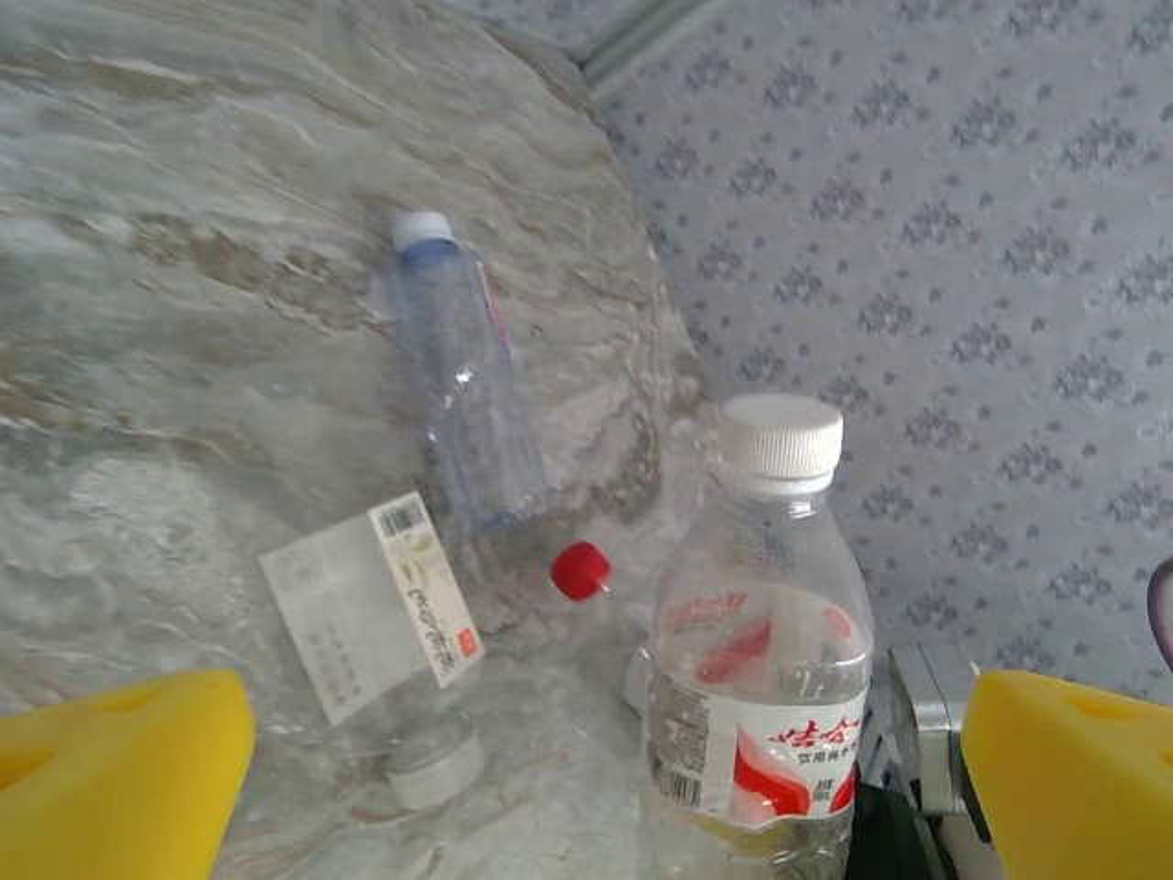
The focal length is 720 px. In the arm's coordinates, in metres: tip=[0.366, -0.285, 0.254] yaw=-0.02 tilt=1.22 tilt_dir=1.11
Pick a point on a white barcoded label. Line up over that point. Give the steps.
White barcoded label: pixel (374, 613)
Where the gripper would land: (36, 818)
Offset right in the image ~ 0.104 m
Offset up in the image ~ 0.094 m
Image right, in the arm's axes = (cos(yaw), sin(yaw)) = (cos(-0.02), sin(-0.02)) = (1.000, -0.020)
Image up, in the arm's axes = (-sin(yaw), cos(yaw)) = (0.020, 1.000)
Move = offset right * image right + offset up * image up = 0.104 * (1.000, -0.020) + 0.094 * (0.020, 1.000) = (0.106, 0.092) m
New position = tip + move = (0.366, -0.285) + (0.106, 0.092) = (0.472, -0.193) m
Length of the move = sqrt(0.106**2 + 0.092**2) = 0.140 m
Lined up already (within 0.02 m)? 0.140 >= 0.02, so no
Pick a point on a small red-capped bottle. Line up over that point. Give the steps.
Small red-capped bottle: pixel (581, 571)
Where the gripper would land: (36, 818)
Offset right in the image ~ 0.209 m
Offset up in the image ~ 0.139 m
Image right, in the arm's axes = (cos(yaw), sin(yaw)) = (cos(-0.02), sin(-0.02)) = (1.000, -0.020)
Image up, in the arm's axes = (-sin(yaw), cos(yaw)) = (0.020, 1.000)
Move = offset right * image right + offset up * image up = 0.209 * (1.000, -0.020) + 0.139 * (0.020, 1.000) = (0.212, 0.135) m
New position = tip + move = (0.366, -0.285) + (0.212, 0.135) = (0.578, -0.150) m
Length of the move = sqrt(0.212**2 + 0.135**2) = 0.251 m
Lined up already (within 0.02 m)? 0.251 >= 0.02, so no
